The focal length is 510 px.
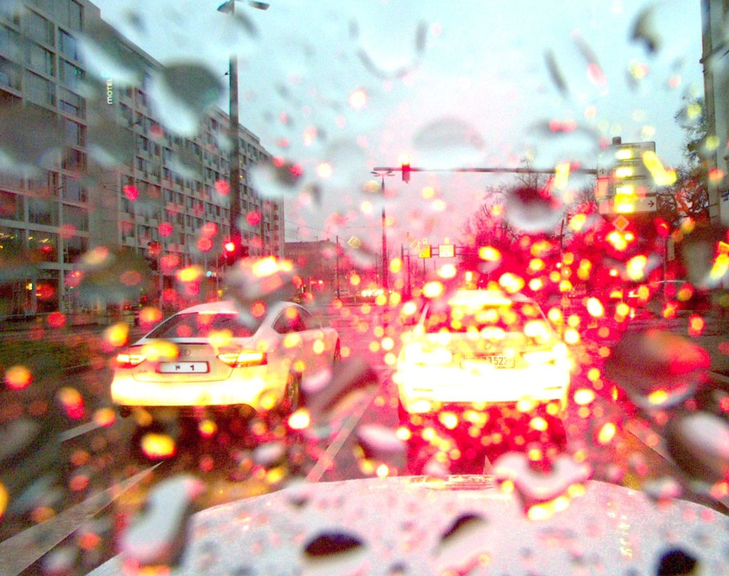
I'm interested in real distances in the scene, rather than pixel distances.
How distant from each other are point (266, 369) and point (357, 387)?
1.18m

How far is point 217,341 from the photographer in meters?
5.60

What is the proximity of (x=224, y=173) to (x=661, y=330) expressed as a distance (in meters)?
15.9

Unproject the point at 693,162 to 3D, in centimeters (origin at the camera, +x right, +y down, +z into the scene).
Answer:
(993, -373, 1403)

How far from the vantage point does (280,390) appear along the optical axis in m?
5.76

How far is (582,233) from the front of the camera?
15.7 m

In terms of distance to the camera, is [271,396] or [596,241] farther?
[596,241]

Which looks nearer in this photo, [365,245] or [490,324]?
[490,324]

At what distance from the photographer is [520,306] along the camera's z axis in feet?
16.0

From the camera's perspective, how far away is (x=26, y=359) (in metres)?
13.2

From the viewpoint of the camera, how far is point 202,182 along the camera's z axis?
8413cm

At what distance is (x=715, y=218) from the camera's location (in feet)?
45.6

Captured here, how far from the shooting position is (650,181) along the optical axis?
14.8 metres

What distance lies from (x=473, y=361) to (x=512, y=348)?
16.3 inches

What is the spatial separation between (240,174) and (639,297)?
1894 cm

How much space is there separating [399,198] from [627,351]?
195 feet

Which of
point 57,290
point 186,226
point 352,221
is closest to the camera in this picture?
point 352,221

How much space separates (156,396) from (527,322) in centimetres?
375

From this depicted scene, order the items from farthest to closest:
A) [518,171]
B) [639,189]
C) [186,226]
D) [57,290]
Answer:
1. [186,226]
2. [57,290]
3. [518,171]
4. [639,189]

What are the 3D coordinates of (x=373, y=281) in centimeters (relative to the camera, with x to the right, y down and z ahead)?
(107, -52, 4539)

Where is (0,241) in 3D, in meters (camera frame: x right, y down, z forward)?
(-14.43, -1.89, 23.33)

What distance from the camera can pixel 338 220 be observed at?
163 ft

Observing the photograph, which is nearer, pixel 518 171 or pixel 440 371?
pixel 440 371
